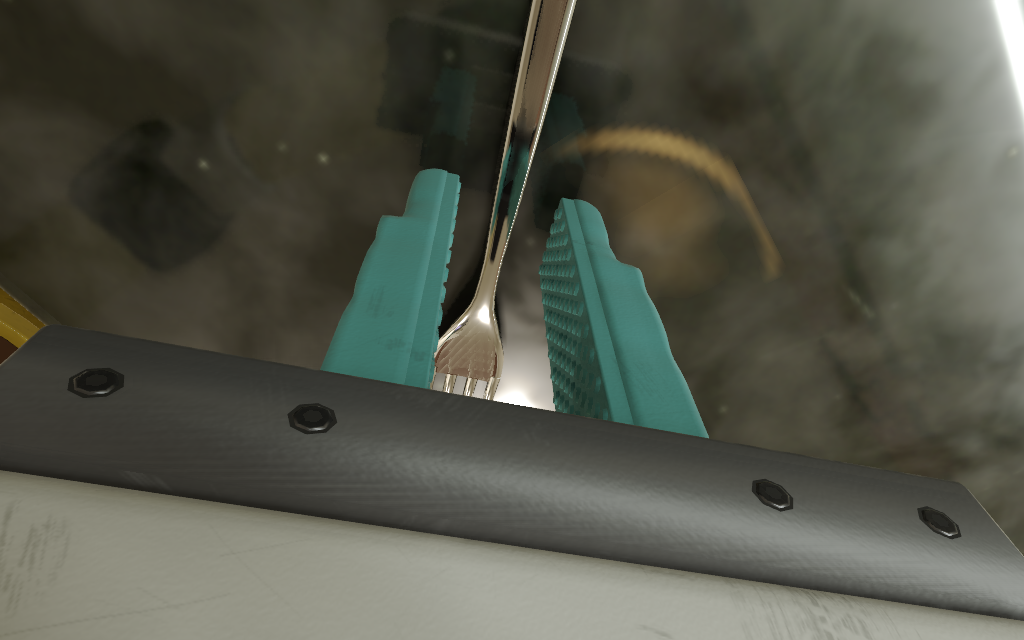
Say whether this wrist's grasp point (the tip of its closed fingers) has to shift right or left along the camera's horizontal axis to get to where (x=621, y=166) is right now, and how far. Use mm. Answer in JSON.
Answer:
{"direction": "right", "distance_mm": 34}

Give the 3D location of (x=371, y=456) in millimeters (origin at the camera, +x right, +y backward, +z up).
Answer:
(-14, -65, -13)

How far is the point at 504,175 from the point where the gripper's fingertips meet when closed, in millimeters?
14

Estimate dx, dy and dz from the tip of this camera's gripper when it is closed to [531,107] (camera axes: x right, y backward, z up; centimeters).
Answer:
(0.8, 0.7, 3.0)

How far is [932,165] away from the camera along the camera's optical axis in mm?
193

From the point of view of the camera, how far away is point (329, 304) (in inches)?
8.44

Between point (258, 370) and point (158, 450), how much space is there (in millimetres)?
15

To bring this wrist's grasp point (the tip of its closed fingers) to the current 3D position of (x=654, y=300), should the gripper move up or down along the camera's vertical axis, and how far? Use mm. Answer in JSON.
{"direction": "down", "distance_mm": 19}

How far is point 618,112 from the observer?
7.27 inches

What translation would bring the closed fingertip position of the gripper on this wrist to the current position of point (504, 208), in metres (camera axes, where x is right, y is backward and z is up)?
(0.001, -0.004, 0.006)

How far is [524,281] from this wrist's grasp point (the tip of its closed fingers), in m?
0.031

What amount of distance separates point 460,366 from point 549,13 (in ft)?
0.360

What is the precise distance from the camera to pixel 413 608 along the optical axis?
52mm

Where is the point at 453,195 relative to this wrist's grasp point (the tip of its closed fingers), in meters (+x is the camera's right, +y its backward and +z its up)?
(-0.011, 0.022, 0.004)

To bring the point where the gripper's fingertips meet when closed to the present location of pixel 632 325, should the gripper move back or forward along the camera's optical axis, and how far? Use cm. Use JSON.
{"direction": "back", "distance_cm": 6.0}

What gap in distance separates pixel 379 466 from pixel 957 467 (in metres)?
0.264

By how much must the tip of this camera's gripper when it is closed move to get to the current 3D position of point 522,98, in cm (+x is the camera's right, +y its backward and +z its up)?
(0.6, 0.8, 3.2)

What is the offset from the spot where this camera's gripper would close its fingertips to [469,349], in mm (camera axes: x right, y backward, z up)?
(-11, -31, -35)

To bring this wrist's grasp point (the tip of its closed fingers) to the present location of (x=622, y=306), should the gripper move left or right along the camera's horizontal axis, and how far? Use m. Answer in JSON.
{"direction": "right", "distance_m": 0.024}

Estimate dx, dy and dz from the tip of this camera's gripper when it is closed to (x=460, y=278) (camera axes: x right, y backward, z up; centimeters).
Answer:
(-1.3, -2.6, -1.3)
